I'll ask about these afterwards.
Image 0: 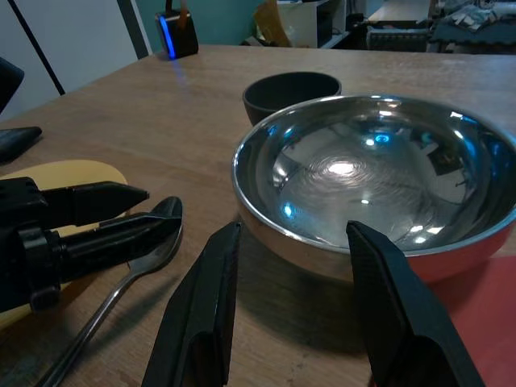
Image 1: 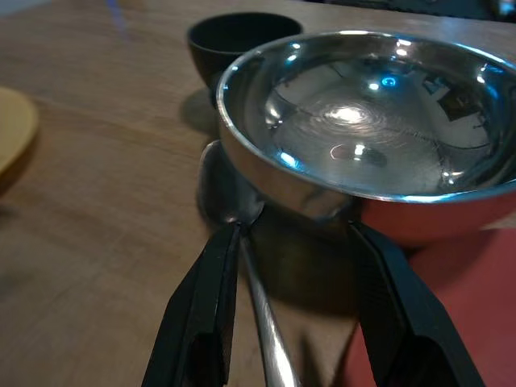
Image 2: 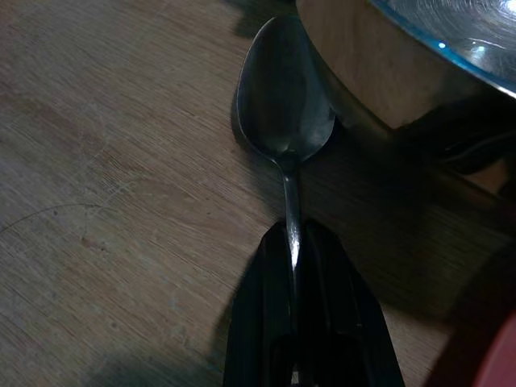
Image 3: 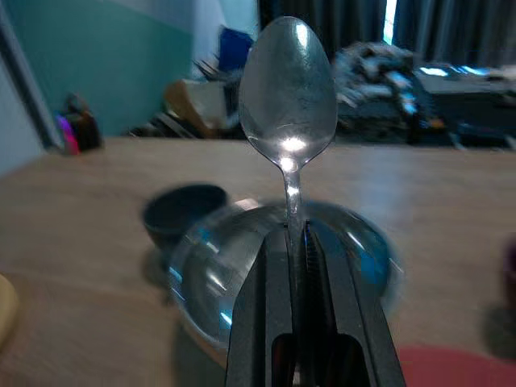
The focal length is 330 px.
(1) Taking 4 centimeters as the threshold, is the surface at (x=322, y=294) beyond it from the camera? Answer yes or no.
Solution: Yes
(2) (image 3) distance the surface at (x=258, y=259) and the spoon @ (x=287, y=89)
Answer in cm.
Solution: roughly 7.6 centimeters
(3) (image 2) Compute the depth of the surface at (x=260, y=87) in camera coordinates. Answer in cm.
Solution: The camera is 11.4 centimeters from the surface at (x=260, y=87).
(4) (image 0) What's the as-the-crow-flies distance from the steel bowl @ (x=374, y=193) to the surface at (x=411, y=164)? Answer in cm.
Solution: Roughly 3.2 centimeters in a straight line.
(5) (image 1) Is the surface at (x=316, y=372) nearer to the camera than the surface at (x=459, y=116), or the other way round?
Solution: The surface at (x=316, y=372) is closer.
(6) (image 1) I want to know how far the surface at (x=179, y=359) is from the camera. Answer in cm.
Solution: The depth is 6.0 centimeters.
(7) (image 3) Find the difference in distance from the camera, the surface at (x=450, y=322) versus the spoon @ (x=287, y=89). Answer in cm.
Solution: That's about 13.3 centimeters.
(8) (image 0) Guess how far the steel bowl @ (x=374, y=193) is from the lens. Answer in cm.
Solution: It's roughly 23.1 centimeters from the lens.
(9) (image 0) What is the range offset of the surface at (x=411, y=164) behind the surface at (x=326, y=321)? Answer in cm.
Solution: 4.9 centimeters farther.
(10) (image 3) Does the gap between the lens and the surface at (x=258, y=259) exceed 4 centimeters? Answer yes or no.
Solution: Yes
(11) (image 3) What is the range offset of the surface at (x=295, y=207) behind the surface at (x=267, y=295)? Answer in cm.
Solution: The surface at (x=295, y=207) is farther by 3.9 centimeters.
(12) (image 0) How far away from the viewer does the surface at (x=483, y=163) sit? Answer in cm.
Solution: About 19.4 centimeters from the camera.
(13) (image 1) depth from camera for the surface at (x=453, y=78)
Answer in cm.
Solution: Somewhere near 19.2 centimeters.
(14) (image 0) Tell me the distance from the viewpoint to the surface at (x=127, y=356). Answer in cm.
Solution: Its depth is about 18.3 centimeters.
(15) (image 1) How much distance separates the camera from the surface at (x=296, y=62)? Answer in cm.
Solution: Its depth is about 20.7 centimeters.
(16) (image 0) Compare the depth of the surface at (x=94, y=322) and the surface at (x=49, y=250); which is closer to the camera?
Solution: The surface at (x=49, y=250), it seems.
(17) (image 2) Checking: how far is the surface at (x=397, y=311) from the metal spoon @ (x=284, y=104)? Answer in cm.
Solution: I'd say 7.4 centimeters.
